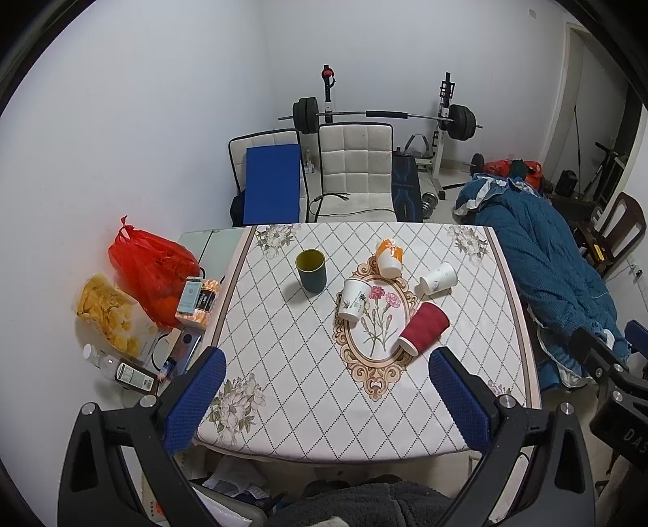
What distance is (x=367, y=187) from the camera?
1362 mm

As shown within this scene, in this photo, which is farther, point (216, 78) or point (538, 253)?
point (538, 253)

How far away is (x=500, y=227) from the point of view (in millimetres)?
1332

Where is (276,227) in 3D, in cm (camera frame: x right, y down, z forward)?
(-17.0, -16.4, 83.3)

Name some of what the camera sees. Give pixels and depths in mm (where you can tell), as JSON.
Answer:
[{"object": "dark green cup", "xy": [311, 270], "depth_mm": 640}, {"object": "red plastic bag", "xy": [148, 272], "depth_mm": 557}, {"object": "blue quilt", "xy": [555, 260]}, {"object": "patterned tablecloth", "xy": [284, 357], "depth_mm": 568}, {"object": "white printed cup", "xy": [353, 300], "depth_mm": 577}, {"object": "orange-and-white cup", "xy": [390, 258], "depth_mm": 632}]

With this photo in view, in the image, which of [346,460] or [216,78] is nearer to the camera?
[346,460]

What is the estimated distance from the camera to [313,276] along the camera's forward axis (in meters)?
0.599

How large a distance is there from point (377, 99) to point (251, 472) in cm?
276.7

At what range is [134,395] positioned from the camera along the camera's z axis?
19.76 inches

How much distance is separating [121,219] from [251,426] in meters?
0.610

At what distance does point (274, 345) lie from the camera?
586mm

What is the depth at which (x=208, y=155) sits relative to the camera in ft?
3.301

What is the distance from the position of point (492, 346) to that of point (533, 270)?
3.007ft

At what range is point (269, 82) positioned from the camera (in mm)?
1574

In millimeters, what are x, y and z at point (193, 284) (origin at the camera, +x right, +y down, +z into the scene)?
(-371, 26, 627)

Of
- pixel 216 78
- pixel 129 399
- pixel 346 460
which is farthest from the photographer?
pixel 216 78

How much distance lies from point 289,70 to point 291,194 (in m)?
1.381

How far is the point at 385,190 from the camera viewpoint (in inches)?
53.51
